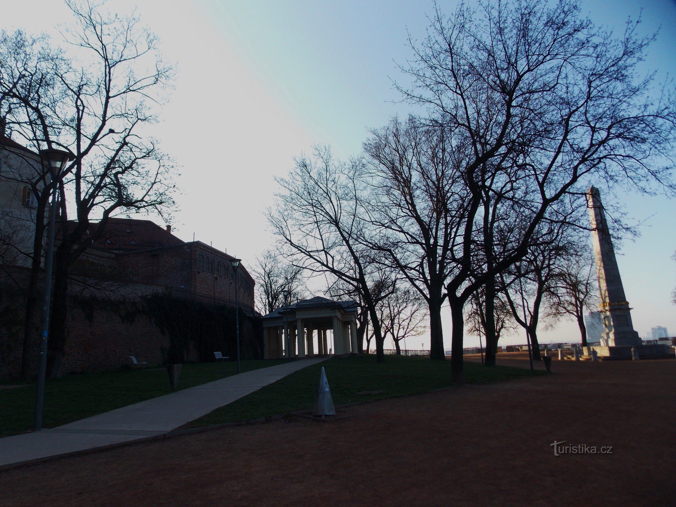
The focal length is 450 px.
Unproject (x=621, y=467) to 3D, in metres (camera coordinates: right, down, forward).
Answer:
(3.43, 2.60, 5.45)

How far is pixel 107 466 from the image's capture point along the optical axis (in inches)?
240

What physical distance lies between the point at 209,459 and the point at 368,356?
33.5 meters

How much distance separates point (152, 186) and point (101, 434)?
541 inches

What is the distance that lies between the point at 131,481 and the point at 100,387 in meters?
10.5

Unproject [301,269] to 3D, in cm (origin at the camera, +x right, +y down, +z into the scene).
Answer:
(-240, 106, 2986)

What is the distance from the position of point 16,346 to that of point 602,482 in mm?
20459

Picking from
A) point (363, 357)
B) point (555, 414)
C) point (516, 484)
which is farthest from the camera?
point (363, 357)

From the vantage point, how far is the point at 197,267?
42.5m

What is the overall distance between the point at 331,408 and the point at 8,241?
19592 millimetres

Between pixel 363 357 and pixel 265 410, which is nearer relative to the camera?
pixel 265 410

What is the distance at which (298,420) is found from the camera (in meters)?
8.94

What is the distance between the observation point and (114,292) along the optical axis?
77.7 feet

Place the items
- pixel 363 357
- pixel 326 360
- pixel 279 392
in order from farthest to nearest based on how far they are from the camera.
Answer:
pixel 363 357 > pixel 326 360 > pixel 279 392

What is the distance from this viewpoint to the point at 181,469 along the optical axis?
5.84 metres

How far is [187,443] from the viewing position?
7270mm

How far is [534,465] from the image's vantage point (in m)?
5.59

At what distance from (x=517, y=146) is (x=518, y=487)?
10938 mm

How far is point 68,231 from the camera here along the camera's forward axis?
62.7 ft

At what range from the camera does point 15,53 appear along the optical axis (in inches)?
649

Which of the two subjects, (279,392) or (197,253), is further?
(197,253)

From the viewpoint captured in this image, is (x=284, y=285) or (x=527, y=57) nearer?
(x=527, y=57)

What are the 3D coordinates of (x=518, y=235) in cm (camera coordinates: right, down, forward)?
(605, -61, 1505)
